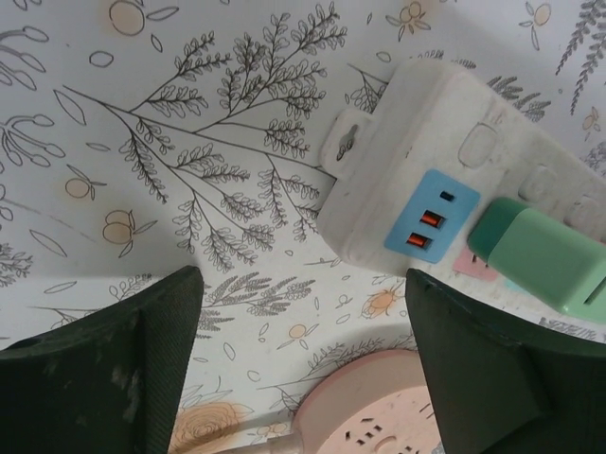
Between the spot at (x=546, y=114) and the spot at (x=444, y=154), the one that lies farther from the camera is the spot at (x=546, y=114).
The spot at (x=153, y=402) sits 102 millimetres from the camera.
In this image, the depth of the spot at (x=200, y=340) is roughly 170 millimetres.
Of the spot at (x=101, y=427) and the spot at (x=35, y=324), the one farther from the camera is the spot at (x=35, y=324).
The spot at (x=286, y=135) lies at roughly 138 millimetres from the camera.
